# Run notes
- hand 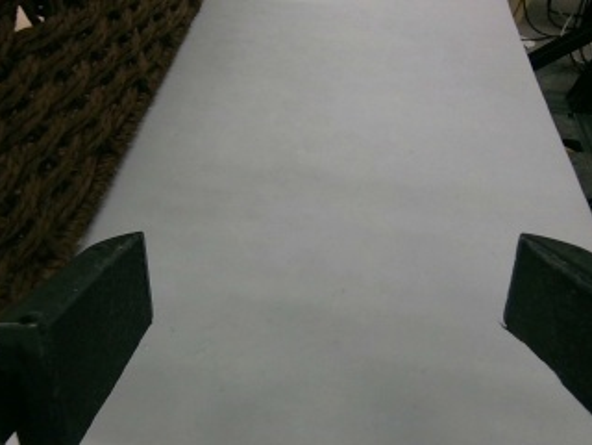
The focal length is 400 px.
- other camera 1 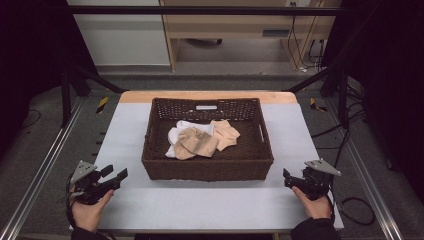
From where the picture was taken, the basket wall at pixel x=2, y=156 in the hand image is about 12 cm away.
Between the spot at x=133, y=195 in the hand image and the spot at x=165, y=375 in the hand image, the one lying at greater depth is the spot at x=133, y=195 in the hand image.
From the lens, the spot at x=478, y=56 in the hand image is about 24 cm away.
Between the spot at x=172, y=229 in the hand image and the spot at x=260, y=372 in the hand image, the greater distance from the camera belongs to the spot at x=172, y=229 in the hand image.
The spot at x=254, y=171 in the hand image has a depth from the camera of 18 cm.
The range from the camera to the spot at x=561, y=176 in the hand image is 19 cm.
